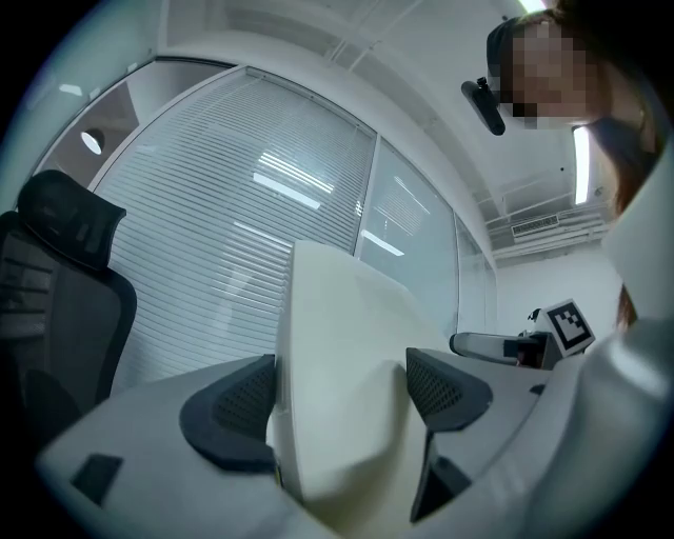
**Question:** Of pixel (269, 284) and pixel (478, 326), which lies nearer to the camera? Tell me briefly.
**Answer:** Pixel (269, 284) is the nearer one.

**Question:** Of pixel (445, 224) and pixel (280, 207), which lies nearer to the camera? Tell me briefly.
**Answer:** Pixel (280, 207) is the nearer one.

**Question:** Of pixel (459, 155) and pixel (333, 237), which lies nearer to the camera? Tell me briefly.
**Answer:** Pixel (333, 237) is the nearer one.

